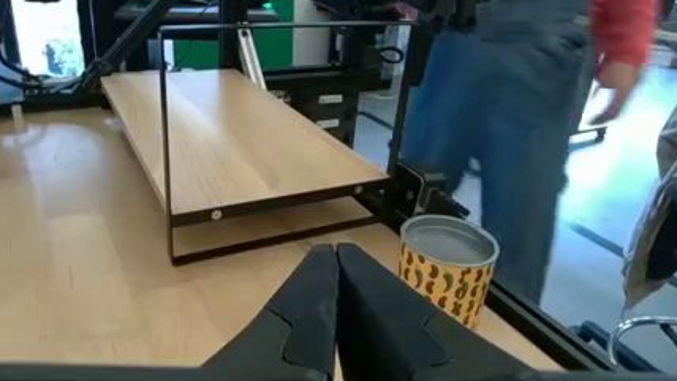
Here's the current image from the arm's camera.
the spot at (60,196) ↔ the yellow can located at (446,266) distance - 35.9 centimetres
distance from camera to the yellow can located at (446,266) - 33.1 centimetres
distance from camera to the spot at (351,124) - 94.9 centimetres
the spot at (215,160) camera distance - 46.2 centimetres
